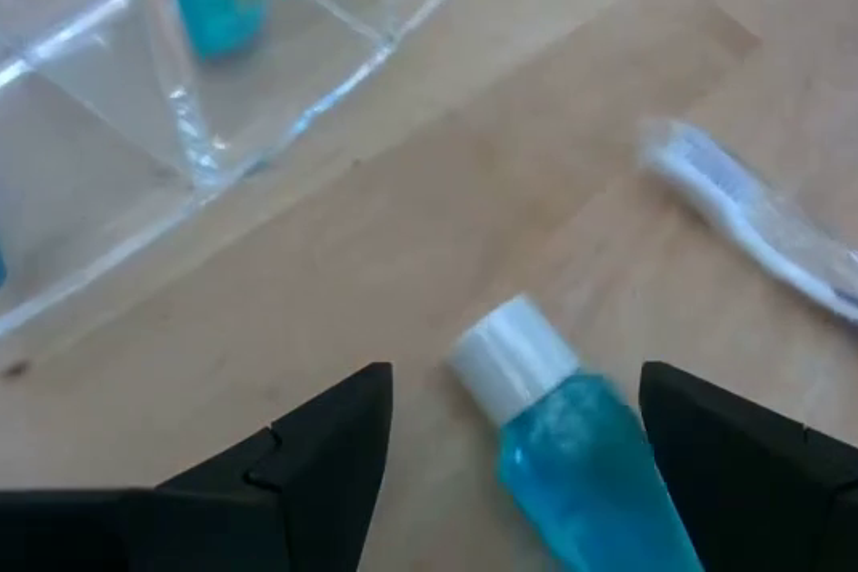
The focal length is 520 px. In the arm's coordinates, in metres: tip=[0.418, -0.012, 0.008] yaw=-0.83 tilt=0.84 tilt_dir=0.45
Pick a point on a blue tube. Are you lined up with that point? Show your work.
Blue tube: pixel (574, 462)
Going straight down, the gripper lands at: (514, 379)
Offset right in the picture ≈ 0.010 m
Offset up in the picture ≈ -0.017 m
Picture right, in the arm's axes = (cos(yaw), sin(yaw)) = (cos(-0.83), sin(-0.83)) = (0.675, -0.738)
Picture up, in the arm's axes = (-sin(yaw), cos(yaw)) = (0.738, 0.675)
Move = offset right × picture right + offset up × picture up = 0.010 × (0.675, -0.738) + (-0.017) × (0.738, 0.675) = (-0.006, -0.019) m
Target = tip + move = (0.418, -0.012) + (-0.006, -0.019) = (0.412, -0.031) m
Length of the move = √((-0.006)² + (-0.019)²) = 0.01992 m
Lined up (within 0.02 m)? 0.01992 < 0.02, so yes
